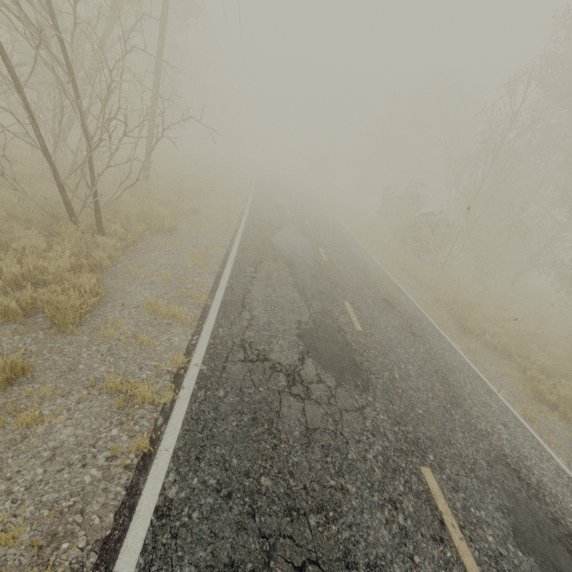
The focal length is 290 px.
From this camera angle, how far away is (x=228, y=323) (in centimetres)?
588

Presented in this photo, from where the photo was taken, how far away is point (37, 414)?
10.7 ft

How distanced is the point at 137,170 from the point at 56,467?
44.9ft

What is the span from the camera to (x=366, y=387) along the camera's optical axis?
542cm

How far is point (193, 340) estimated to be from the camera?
205 inches

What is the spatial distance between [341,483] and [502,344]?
9576mm

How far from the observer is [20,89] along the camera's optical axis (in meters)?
5.00

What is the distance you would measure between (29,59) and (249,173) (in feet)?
63.5

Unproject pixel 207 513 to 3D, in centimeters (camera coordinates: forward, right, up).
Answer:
(292, -80, -232)

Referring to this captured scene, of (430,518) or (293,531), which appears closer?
(293,531)

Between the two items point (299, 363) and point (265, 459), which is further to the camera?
point (299, 363)

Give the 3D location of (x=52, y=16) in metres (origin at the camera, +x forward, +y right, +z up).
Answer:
(5.35, -4.37, 5.04)

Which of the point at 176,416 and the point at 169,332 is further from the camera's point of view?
the point at 169,332

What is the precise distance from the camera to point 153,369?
4.46 metres

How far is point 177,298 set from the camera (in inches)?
251

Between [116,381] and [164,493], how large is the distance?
5.41ft

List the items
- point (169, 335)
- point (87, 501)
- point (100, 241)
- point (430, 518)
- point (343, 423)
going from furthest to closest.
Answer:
point (100, 241) > point (169, 335) > point (343, 423) > point (430, 518) > point (87, 501)

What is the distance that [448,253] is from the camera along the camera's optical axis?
60.4ft

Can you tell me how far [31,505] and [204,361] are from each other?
246 centimetres

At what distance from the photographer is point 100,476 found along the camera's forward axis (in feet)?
9.95

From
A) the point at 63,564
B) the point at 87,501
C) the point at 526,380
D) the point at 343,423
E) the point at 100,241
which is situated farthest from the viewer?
the point at 526,380

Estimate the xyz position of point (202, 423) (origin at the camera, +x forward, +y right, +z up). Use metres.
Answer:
(3.78, -1.10, -1.81)

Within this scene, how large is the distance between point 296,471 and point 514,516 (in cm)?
327
